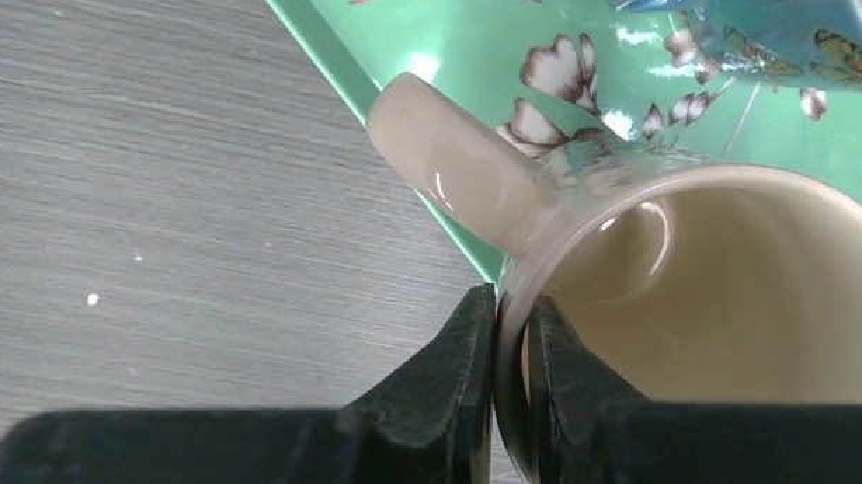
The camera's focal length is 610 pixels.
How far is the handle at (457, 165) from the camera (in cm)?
14.6
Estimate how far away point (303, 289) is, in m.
0.277
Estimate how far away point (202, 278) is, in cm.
27.0
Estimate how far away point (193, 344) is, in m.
0.278
